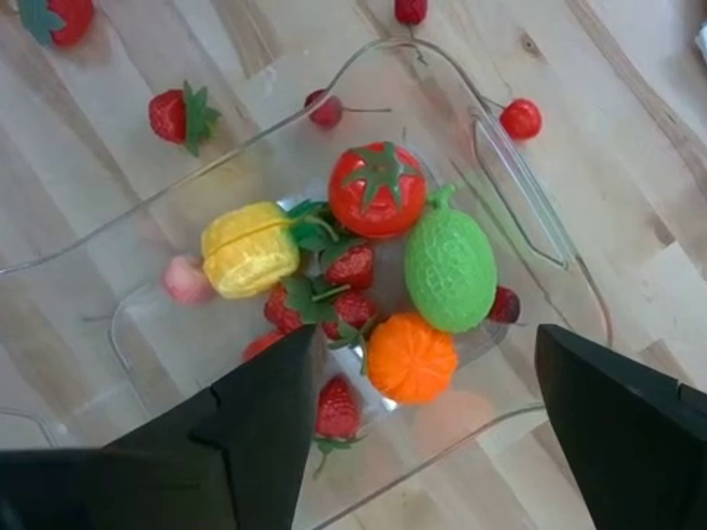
<question>Estimate, in the real 3D scene, the distance from the surface at (479,271) to the produce-filled tupperware located at (525,168). Use a full sentence.</question>
<answer>The distance separating the surface at (479,271) and the produce-filled tupperware located at (525,168) is roughly 0.087 metres.</answer>
<question>For this image, determine the depth of the produce-filled tupperware located at (525,168). Use a full sentence.</question>
<answer>From the lens, the produce-filled tupperware located at (525,168) is about 0.294 metres away.</answer>
<question>I'm trying to tell which is farther from the camera, the surface at (184,467) or the surface at (385,71). Use a full sentence.</question>
<answer>Comparing the surface at (385,71) and the surface at (184,467), the more distant object is the surface at (385,71).</answer>
<question>the surface at (308,435) vs the surface at (528,430), which is further away
Use a full sentence.</question>
<answer>Out of the surface at (308,435) and the surface at (528,430), the one further from the camera is the surface at (528,430).</answer>
<question>What's the 3D distance the surface at (308,435) to the surface at (385,71)? Use a full sentence.</question>
<answer>The segment joining the surface at (308,435) and the surface at (385,71) has a length of 0.264 metres.</answer>
<question>I need the actual distance from the surface at (528,430) to the surface at (693,228), not the on-screen one. Use a full sentence.</question>
<answer>The segment joining the surface at (528,430) and the surface at (693,228) has a length of 0.165 metres.</answer>
<question>Is the gap between the camera and the surface at (479,271) smaller than 0.1 metres? Yes or no?</question>
<answer>no</answer>
<question>From where this photo was taken, how far away is the surface at (519,280)? Use a full sentence.</question>
<answer>The range from the camera to the surface at (519,280) is 0.292 metres.</answer>
